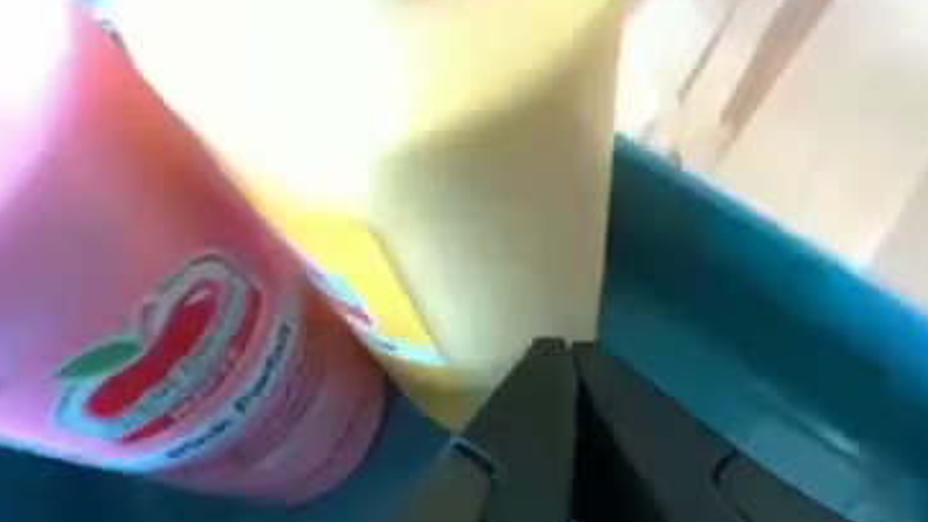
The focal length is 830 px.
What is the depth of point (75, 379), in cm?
8.9
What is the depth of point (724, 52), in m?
0.227
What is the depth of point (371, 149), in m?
0.068
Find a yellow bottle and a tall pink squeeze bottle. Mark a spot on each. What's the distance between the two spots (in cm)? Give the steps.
Yellow bottle: pixel (397, 93), depth ≈ 6.8 cm
Tall pink squeeze bottle: pixel (72, 310), depth ≈ 8.2 cm
Difference in the image plane ≈ 3.9 cm
Depth difference = 8.2 - 6.8 = 1.4 cm
Distance = √(difference in the image plane² + depth difference²) = √(3.9² + 1.4²) = 4.1 cm
